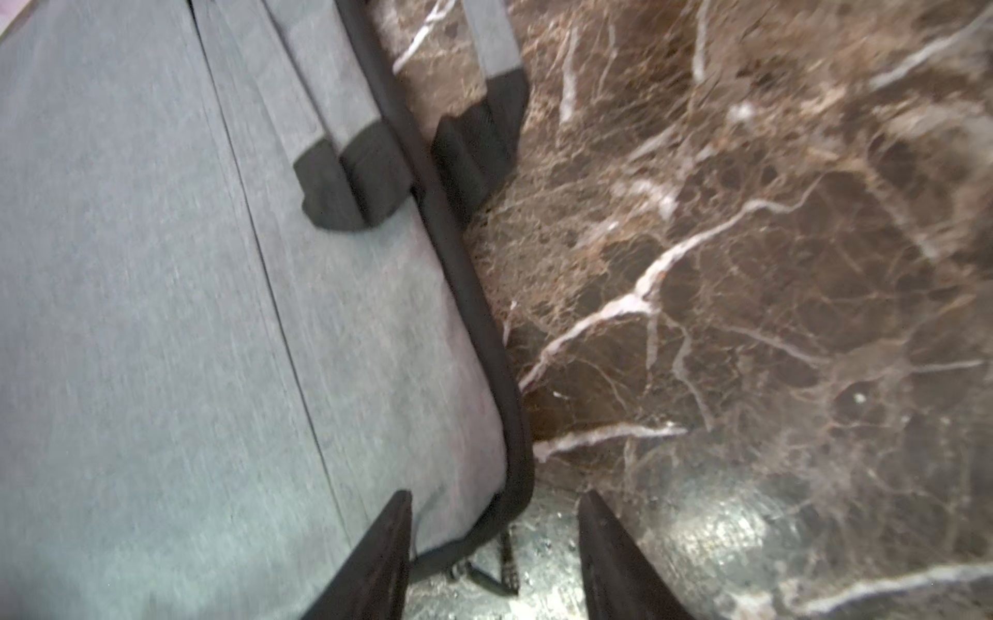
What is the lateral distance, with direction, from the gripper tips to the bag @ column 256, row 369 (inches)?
Left: 3.8 in.

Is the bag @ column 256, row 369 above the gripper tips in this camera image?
Yes.

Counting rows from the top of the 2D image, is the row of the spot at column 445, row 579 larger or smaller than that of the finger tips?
Larger.

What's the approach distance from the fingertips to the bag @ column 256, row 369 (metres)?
Roughly 0.053 m.

